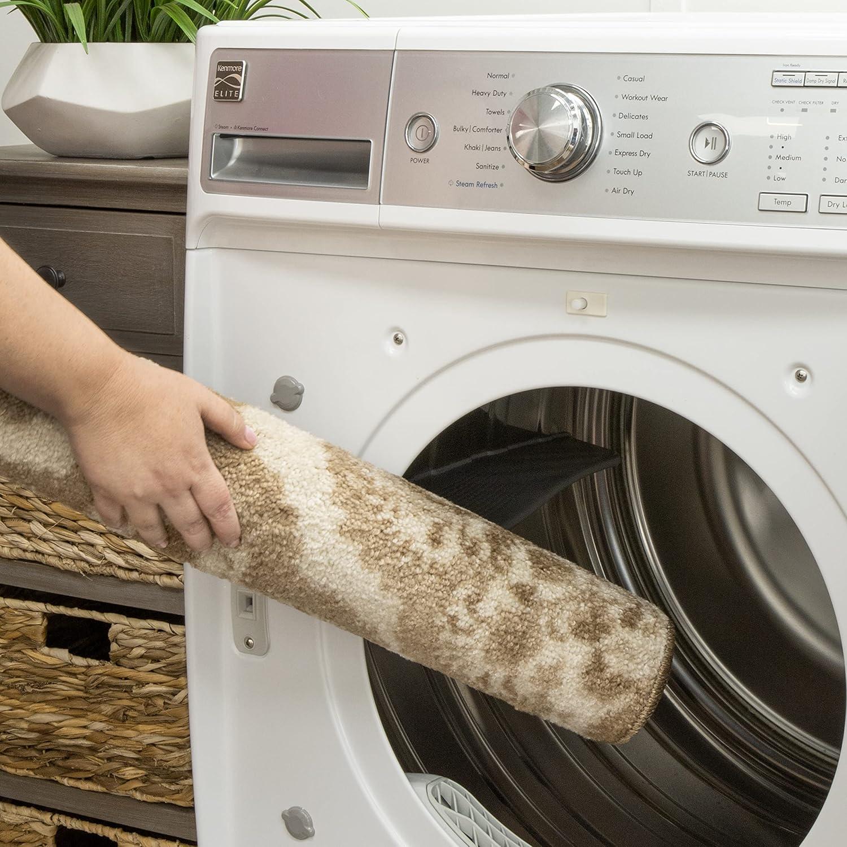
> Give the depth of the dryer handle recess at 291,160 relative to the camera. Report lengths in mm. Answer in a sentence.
The z-distance from the camera to the dryer handle recess at 291,160 is 1145 mm.
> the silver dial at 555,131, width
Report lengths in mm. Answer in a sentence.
To fit around the silver dial at 555,131, the fingers should spread 71 mm.
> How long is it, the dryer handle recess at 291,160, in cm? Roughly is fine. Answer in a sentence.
The longest side of the dryer handle recess at 291,160 is approximately 13 cm.
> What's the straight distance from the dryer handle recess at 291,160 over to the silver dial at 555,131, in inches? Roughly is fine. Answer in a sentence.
The segment joining the dryer handle recess at 291,160 and the silver dial at 555,131 has a length of 9 in.
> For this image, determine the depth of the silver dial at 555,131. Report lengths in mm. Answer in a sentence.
Measured from the camera, the silver dial at 555,131 is 1024 mm away.
